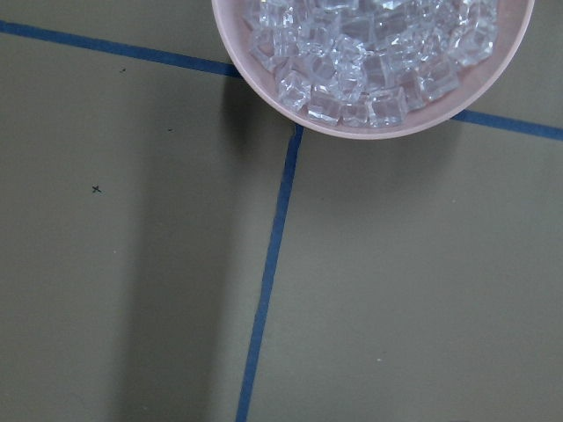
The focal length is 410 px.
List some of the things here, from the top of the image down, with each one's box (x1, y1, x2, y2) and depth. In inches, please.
pink bowl: [212, 0, 534, 140]; 10.4 in
clear plastic cube: [368, 87, 408, 127]; 11.7 in

